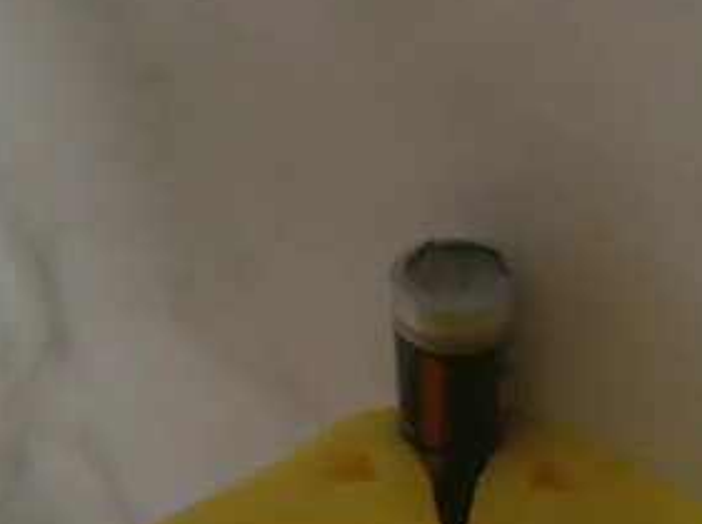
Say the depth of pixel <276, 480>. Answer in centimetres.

8.2 cm.

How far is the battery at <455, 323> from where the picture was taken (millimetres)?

76 mm.

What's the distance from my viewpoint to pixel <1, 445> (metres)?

0.123 m.

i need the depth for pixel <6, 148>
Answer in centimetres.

9.7 cm.

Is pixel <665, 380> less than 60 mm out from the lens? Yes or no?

No.

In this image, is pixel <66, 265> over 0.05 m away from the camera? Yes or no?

Yes.

